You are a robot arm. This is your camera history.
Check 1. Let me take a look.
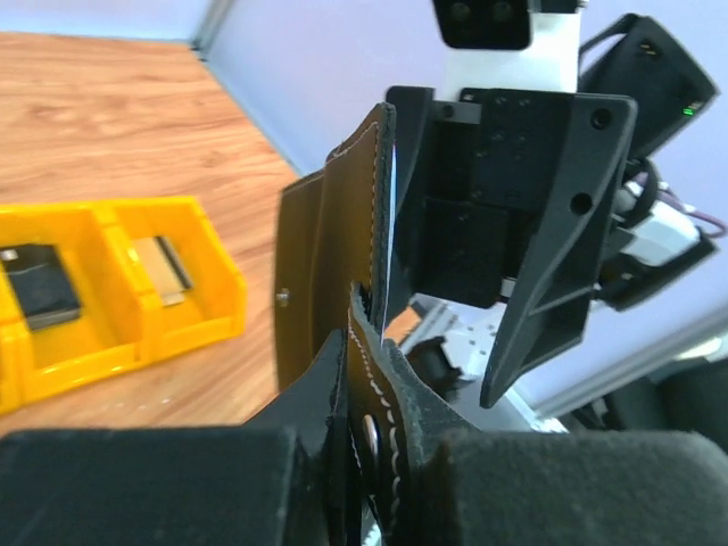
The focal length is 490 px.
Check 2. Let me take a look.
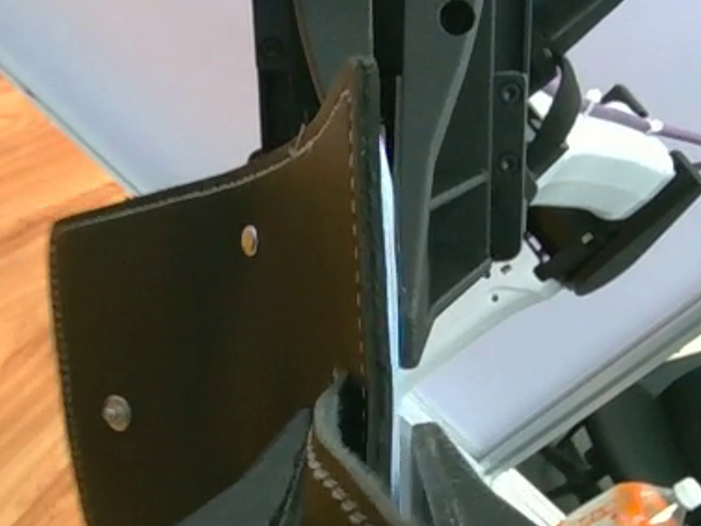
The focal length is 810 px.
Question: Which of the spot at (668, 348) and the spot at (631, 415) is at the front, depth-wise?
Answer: The spot at (668, 348), by the look of it.

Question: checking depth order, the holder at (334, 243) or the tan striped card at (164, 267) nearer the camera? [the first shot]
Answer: It's the holder.

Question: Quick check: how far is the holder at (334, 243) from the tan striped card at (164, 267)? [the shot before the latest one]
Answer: About 52.9 cm apart.

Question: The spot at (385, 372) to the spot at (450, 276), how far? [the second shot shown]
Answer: Around 7.6 cm, point to point.

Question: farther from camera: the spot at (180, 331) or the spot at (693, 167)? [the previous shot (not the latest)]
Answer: I'd go with the spot at (693, 167).

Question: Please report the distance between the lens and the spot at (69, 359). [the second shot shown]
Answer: That's 19.5 cm.

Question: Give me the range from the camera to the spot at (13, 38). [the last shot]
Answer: Approximately 95.7 cm.

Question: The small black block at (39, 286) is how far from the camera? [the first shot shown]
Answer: Maybe 49.2 cm.

